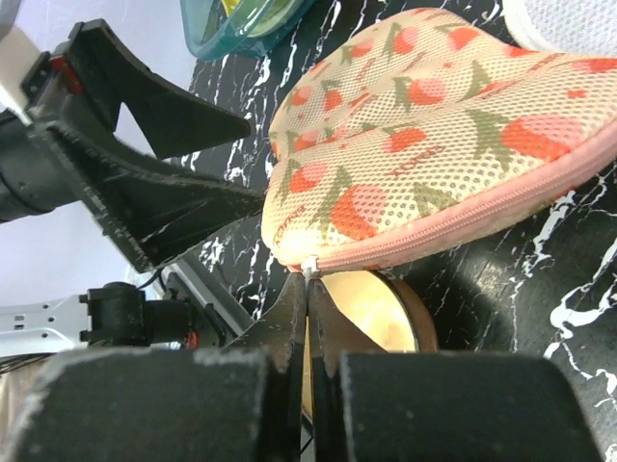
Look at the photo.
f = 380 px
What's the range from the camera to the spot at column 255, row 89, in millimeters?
511 millimeters
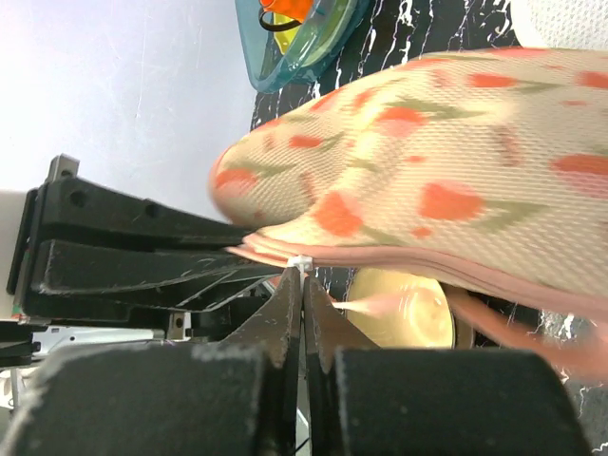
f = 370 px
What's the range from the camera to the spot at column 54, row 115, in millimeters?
669 millimeters
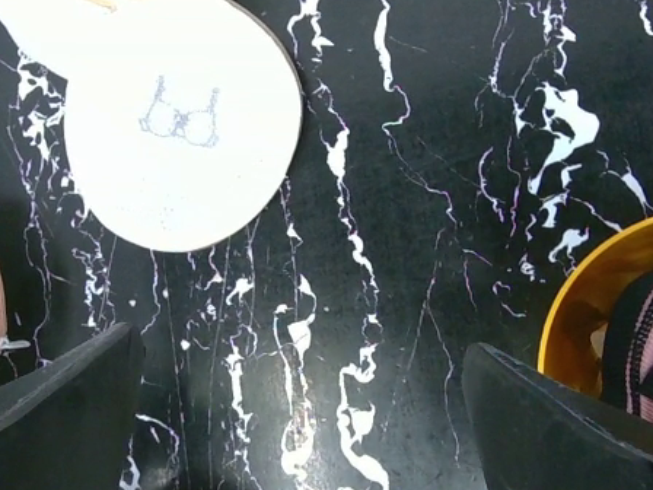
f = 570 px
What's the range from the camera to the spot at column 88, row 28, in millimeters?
383 millimeters
